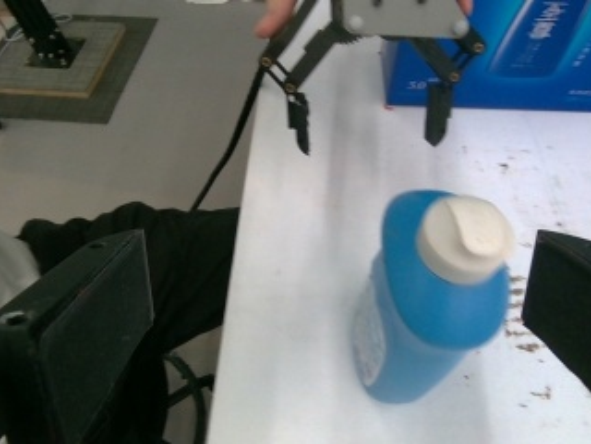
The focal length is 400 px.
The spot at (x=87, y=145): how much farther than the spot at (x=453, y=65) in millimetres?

1050

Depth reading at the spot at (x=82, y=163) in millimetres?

1274

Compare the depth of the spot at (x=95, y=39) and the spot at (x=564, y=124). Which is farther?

spot at (x=95, y=39)

